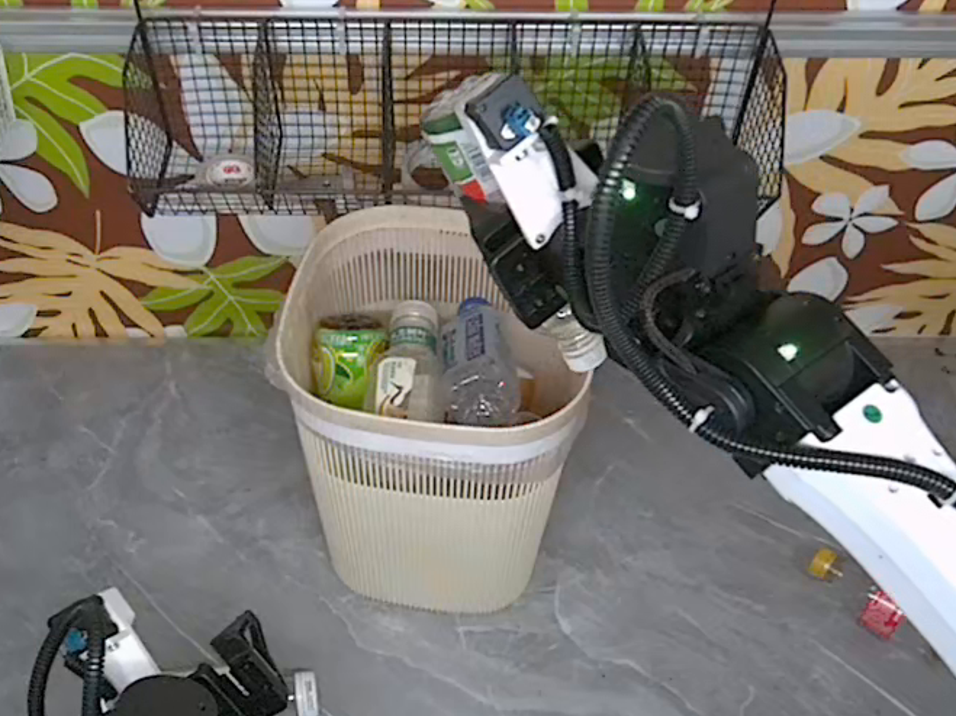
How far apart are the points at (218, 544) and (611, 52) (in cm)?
59.3
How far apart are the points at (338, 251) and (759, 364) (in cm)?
50.1
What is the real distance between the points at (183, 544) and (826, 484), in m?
0.721
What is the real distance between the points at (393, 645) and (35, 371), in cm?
54.4
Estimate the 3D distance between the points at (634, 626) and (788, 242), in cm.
46.1
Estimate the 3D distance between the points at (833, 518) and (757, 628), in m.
0.526
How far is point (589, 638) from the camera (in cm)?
99.6
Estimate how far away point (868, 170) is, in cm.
108.1
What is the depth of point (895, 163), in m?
1.070
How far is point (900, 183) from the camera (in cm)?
109.4
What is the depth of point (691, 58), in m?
0.947
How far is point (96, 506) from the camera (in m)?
1.088
